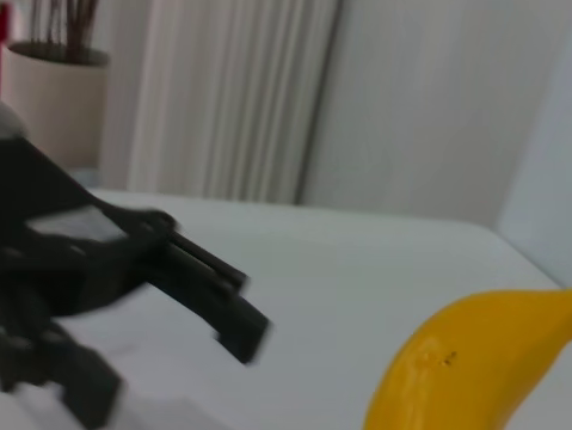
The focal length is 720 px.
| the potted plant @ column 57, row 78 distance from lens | 208.0 centimetres |
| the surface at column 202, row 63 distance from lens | 176.8 centimetres |
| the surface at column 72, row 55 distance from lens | 230.9 centimetres |
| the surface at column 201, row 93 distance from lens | 179.8 centimetres |
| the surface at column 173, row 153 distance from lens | 183.8 centimetres |
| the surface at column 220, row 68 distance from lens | 178.3 centimetres |
